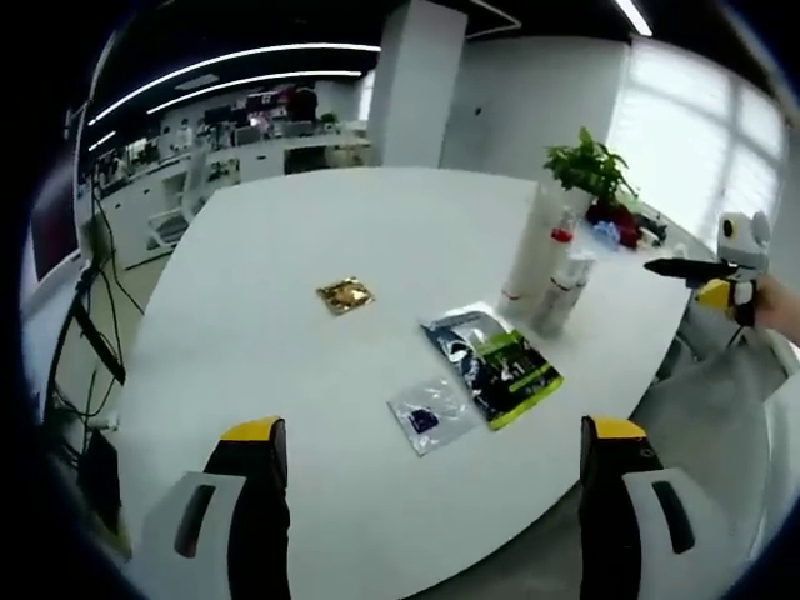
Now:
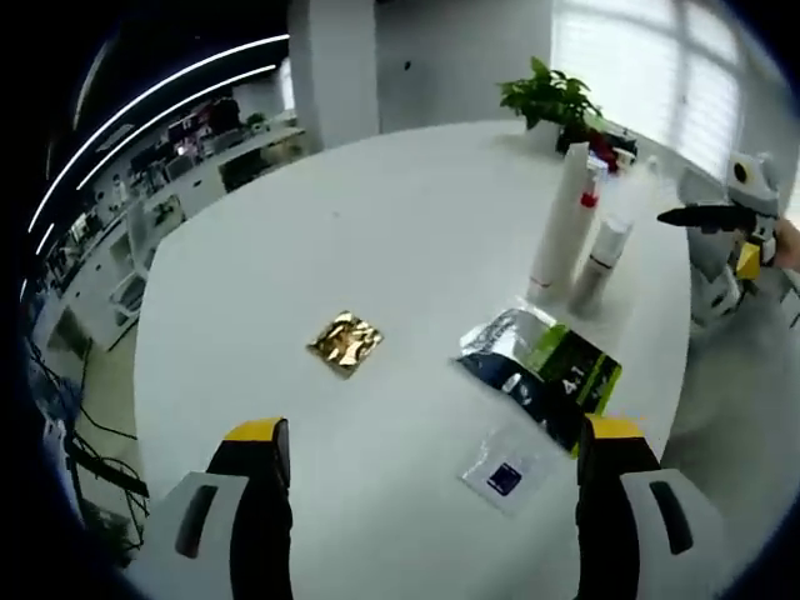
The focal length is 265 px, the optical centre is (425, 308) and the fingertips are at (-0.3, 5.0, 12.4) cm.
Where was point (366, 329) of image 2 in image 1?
[364, 291]
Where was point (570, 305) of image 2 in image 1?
[532, 322]
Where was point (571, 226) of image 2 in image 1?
[538, 251]
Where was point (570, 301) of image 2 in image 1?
[533, 318]
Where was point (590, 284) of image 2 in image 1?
[549, 304]
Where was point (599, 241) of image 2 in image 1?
[559, 267]
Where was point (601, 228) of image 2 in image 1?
[563, 256]
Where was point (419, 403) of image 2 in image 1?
[382, 346]
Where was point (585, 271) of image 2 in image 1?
[547, 293]
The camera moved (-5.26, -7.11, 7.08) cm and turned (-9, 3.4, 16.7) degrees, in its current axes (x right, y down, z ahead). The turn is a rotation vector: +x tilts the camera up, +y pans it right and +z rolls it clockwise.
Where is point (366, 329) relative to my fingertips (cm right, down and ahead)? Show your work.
Same point in image 1: (364, 291)
Lens distortion: small
Without the rotation = (364, 291) rotated by (9, -3.4, -16.7) degrees = (338, 270)
Parallax in y = 270 − 329 = -59 px
Pixels from centre = 270 − 308 = -38 px
Depth = (focal length × move down − pixels from centre × move ahead) ÷ parallax = (265 × (-7.11) − (-38) × 7.08) ÷ (-59) = (-1884.15 − (-269.04)) ÷ (-59) = -1615.11 ÷ (-59) = 27.4 cm
Right of the camera ≈ -6.2 cm
Down from the camera ≈ 2.3 cm
Offset = (right, down, depth) − fingertips = (-6.2, 2.3, 27.4) − (-0.3, 5.0, 12.4) = (-5.9, -2.7, 15.0) cm
If I closed now, would that point be between the fingertips? no
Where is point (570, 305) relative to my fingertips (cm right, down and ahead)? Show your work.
Same point in image 1: (532, 322)
Lens distortion: too large to triangulate
Depth ≈ 28.2 cm
Right of the camera ≈ 17.3 cm
Down from the camera ≈ -0.3 cm
Offset = (right, down, depth) − fingertips = (17.3, -0.3, 28.2) − (-0.3, 5.0, 12.4) = (17.6, -5.3, 15.8) cm
If I closed now, would that point be between the fingertips? no
